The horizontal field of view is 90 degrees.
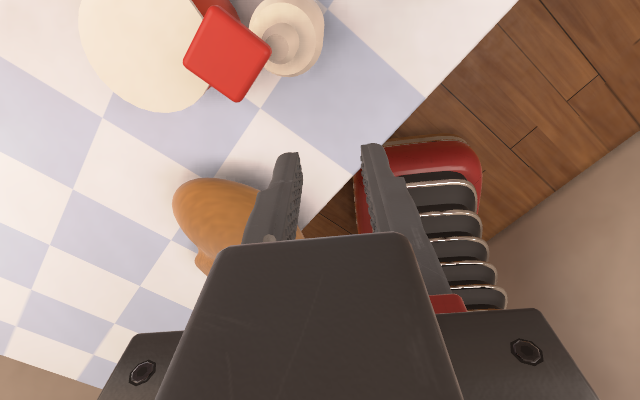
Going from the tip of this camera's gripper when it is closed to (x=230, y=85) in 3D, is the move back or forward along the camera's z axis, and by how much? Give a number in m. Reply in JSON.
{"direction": "forward", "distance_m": 0.066}

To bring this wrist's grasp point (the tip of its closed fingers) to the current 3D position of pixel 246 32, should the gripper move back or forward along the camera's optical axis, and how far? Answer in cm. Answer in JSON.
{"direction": "forward", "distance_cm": 4.9}

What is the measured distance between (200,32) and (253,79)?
0.044 metres

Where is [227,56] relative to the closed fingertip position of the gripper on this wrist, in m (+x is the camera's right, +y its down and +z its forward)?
(-0.070, -0.080, 0.055)

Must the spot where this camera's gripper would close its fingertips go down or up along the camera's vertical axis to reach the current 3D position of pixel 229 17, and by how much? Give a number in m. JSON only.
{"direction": "up", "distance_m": 0.101}

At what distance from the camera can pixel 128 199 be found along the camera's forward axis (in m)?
0.576

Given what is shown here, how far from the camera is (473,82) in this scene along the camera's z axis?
3.792 ft

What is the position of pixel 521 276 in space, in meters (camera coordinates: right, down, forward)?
(0.817, 0.310, 1.308)

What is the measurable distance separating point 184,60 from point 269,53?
6.0cm

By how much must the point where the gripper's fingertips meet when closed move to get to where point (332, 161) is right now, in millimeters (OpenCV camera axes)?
(15, -44, 362)

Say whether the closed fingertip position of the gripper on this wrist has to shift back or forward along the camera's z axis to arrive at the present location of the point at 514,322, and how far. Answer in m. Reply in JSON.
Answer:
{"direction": "back", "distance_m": 0.109}

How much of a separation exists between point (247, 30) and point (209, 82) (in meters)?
0.045

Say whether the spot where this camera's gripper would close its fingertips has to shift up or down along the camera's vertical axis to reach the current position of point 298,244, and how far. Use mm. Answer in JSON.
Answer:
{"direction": "down", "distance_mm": 26}

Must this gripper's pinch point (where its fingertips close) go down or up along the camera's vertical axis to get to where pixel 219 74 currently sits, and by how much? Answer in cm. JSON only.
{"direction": "up", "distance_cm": 7.0}

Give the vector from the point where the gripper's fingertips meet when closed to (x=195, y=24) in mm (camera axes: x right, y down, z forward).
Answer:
(-120, -142, 129)

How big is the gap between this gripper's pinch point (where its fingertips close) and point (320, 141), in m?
0.351

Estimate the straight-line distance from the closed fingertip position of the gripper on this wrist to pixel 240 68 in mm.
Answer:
113

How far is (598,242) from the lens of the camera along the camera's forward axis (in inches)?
45.05

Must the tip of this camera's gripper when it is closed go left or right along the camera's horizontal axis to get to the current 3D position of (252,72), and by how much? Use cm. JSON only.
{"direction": "left", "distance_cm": 5.3}

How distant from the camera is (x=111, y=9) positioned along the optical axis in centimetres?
29.0
